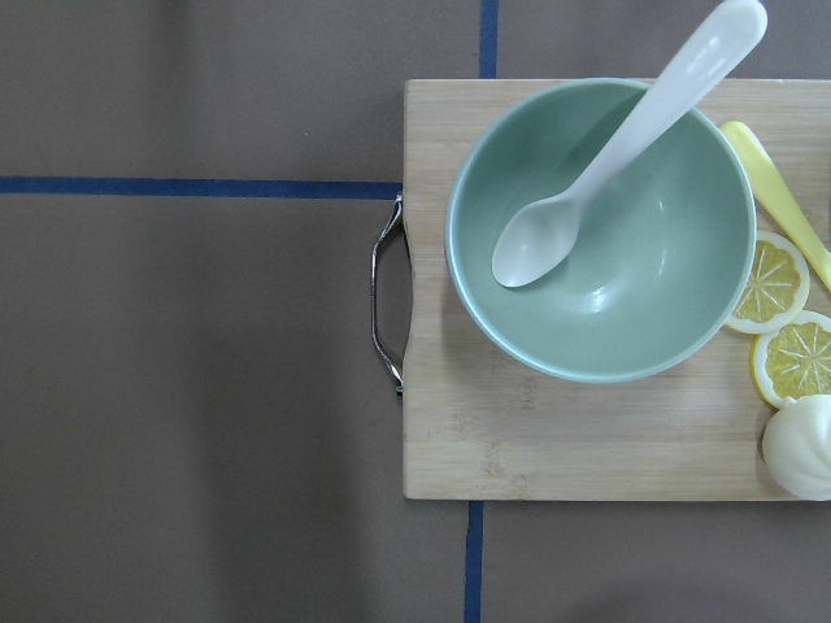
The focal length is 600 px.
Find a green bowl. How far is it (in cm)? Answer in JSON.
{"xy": [653, 275], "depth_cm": 30.4}
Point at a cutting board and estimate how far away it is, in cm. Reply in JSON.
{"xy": [497, 428], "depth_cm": 34.4}
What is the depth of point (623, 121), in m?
0.28
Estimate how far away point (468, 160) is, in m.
0.27
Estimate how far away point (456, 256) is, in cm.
27.3
